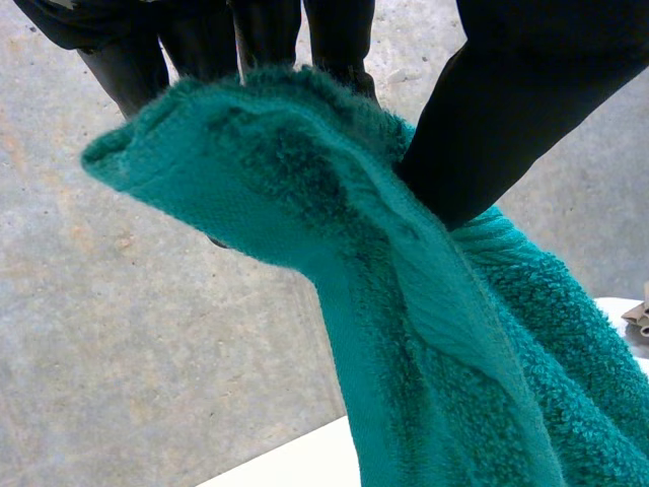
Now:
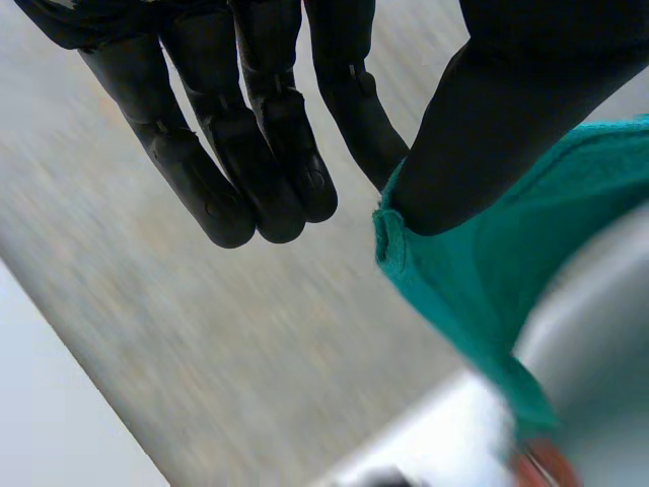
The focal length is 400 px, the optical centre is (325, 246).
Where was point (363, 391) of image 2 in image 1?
[167, 452]
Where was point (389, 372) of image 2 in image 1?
[195, 441]
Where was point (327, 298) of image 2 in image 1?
[161, 367]
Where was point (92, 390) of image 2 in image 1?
out of view
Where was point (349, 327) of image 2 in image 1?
[173, 395]
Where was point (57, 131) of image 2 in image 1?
out of view
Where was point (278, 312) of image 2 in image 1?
[114, 368]
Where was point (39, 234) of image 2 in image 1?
out of view
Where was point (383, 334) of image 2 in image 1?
[201, 408]
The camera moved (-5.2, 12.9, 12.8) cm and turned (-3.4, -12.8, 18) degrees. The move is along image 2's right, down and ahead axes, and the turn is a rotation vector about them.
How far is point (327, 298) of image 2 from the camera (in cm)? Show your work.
In image 1: (161, 367)
Lens distortion: small
Without the rotation = (161, 367) rotated by (3.4, 12.8, -18) degrees = (296, 364)
Disparity in y = 364 − 298 = 66 px
Pixels from centre = 364 − 246 = 118 px
Depth = (focal length × move down − pixels from centre × move ahead) / disparity = (400 × 12.9 − 118 × 12.8) / 66 = (5160 − 1510.4) / 66 = 3649.6 / 66 = 55.3 cm
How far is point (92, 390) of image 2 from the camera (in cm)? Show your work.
In image 1: out of view, so can't triangulate
Depth by eye ≈ 51.9 cm
